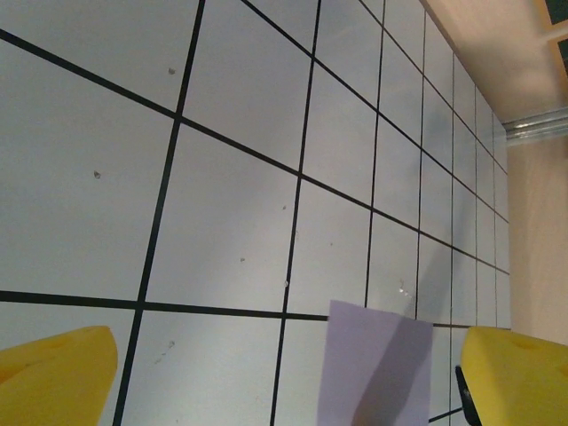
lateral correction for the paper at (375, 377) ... 8.0 centimetres right
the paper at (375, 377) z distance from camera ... 30.8 centimetres
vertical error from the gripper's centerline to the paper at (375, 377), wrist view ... 19.3 centimetres down
